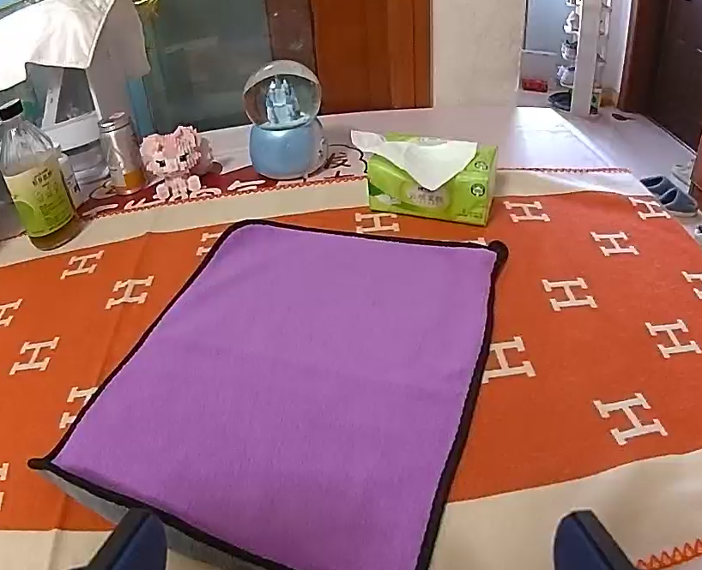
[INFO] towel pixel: 299,397
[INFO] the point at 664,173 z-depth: 2285 millimeters
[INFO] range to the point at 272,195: 644 millimeters
